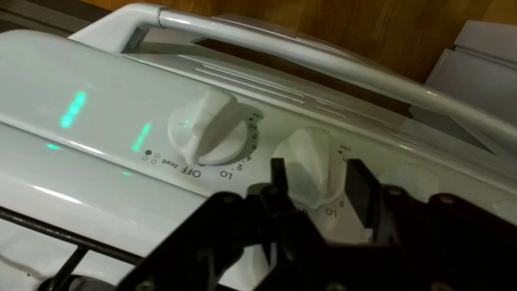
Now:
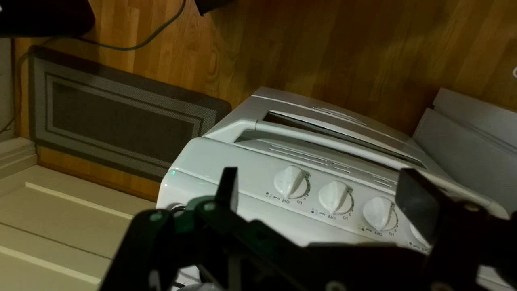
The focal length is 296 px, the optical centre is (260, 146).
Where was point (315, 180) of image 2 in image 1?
[270, 125]
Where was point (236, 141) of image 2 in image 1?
[126, 51]
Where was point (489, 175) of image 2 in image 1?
out of view
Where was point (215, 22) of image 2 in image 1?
out of view
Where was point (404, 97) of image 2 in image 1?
[417, 34]
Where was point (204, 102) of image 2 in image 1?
hidden
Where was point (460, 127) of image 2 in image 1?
[499, 69]
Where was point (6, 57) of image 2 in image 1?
out of view
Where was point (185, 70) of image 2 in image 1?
out of view
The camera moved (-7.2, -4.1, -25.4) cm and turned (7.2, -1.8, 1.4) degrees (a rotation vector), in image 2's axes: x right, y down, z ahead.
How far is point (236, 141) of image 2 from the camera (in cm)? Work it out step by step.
Same point in image 1: (126, 51)
Lens distortion: small
With the camera's turn undone = (126, 51) rotated by (-7.2, 1.8, -1.4) degrees = (139, 95)
Shift in x = 139 - 236 = -97 px
Pixels from centre = 139 - 260 = -121 px
Depth = (focal length * move right - pixels from centre * move ahead) / shift = (296 * (-7.2) - (-121) * (-25.4)) / (-97) = (-2131.2 - 3073.4) / (-97) = -5204.6 / (-97) = 53.7 cm
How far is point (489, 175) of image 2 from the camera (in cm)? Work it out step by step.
Same point in image 1: out of view, so can't triangulate
Depth by eye: about 70.7 cm
